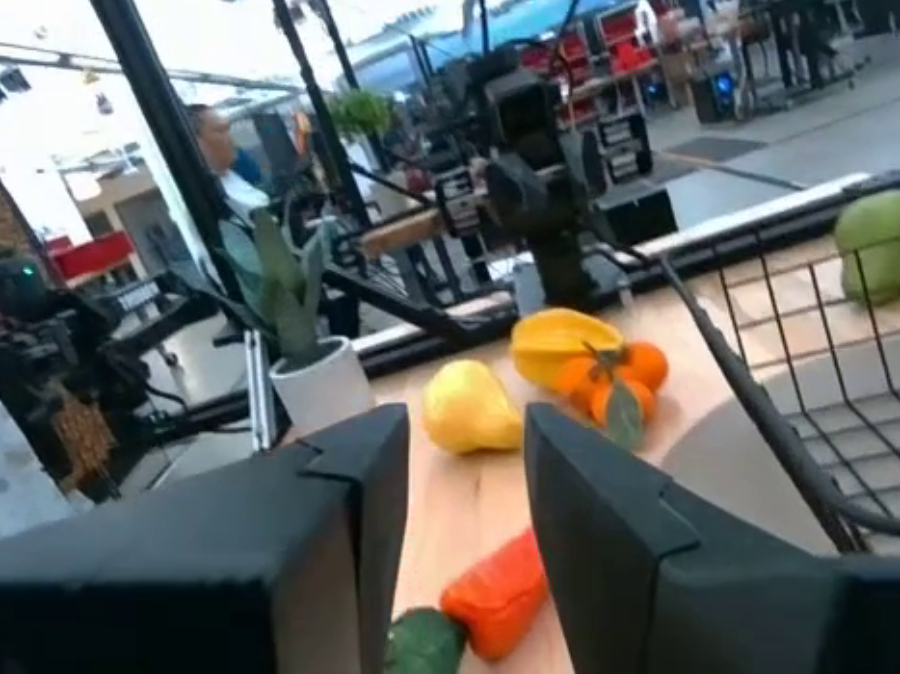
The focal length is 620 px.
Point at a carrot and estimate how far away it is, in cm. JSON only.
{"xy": [494, 597], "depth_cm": 31.0}
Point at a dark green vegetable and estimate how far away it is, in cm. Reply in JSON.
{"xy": [424, 634], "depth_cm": 29.8}
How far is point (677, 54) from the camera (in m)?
4.791
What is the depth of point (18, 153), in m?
3.635
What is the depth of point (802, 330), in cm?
48.7
